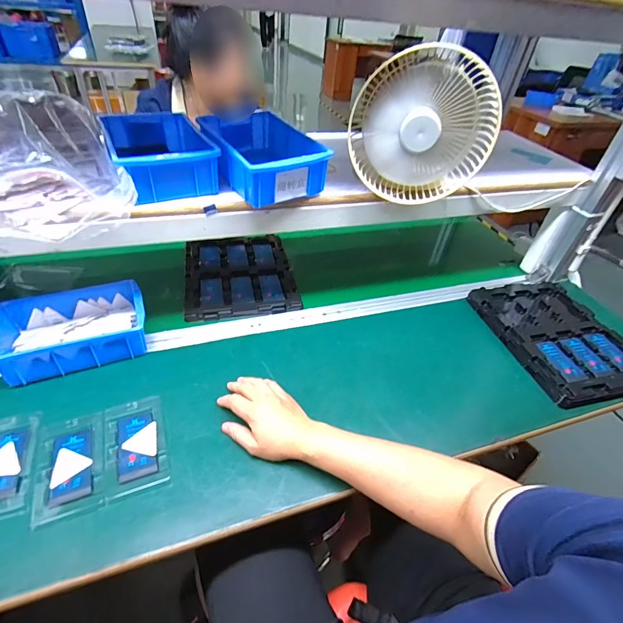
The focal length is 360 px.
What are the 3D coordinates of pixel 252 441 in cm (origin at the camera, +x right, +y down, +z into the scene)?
(-7.6, 16.8, 46.9)

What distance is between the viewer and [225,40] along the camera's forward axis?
0.981 meters

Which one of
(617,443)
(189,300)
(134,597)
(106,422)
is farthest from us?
(134,597)

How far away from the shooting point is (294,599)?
446 millimetres

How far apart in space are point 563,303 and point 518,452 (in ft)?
1.441

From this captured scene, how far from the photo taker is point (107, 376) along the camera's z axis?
1.784 feet

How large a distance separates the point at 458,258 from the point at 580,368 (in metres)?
0.571

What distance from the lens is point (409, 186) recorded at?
1.914ft

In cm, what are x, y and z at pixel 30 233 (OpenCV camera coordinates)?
(-31.5, -8.8, 40.8)

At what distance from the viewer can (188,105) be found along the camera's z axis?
3.601 feet

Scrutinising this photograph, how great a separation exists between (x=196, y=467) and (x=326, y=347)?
0.277 metres

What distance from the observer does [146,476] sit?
1.468 ft

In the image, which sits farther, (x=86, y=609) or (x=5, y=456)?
(x=86, y=609)

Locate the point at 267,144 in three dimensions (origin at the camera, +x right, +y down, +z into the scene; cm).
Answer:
(-7.7, -29.3, 63.9)

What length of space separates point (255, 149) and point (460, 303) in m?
0.505

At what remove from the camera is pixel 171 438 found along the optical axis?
481 millimetres

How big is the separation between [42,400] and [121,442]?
0.141 m

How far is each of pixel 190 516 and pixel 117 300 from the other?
1.276ft

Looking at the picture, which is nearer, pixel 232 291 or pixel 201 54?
pixel 232 291

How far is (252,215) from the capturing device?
538mm

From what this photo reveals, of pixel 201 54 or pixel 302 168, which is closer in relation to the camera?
pixel 302 168

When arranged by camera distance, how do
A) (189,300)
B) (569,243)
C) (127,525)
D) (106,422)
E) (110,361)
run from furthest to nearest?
(569,243) > (189,300) > (110,361) > (106,422) > (127,525)

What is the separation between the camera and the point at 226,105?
1.127 metres
